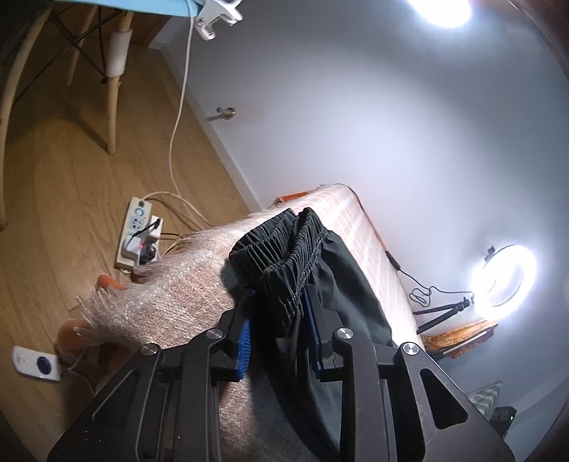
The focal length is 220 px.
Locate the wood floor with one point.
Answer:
(71, 199)

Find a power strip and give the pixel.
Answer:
(136, 231)

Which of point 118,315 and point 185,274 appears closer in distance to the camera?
point 118,315

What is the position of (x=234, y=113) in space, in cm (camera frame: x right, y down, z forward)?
(-16.7, -43.2, 68.1)

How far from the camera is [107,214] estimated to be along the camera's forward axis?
1.178 feet

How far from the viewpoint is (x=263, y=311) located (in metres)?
0.102

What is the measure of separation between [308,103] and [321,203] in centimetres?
45.1

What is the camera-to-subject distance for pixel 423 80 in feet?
1.311

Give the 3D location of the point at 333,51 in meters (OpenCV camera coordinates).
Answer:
(0.159, -0.564, 0.480)

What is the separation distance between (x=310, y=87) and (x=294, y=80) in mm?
60

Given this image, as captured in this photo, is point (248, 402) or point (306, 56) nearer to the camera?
point (248, 402)

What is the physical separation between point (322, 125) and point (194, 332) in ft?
2.072

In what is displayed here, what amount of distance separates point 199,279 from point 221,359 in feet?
0.160

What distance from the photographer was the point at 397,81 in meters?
0.437

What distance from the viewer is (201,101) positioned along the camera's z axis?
719mm

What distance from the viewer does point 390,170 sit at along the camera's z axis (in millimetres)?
531

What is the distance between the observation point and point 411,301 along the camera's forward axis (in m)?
0.577

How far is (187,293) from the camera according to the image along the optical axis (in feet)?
0.310

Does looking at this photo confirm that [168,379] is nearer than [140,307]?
Yes
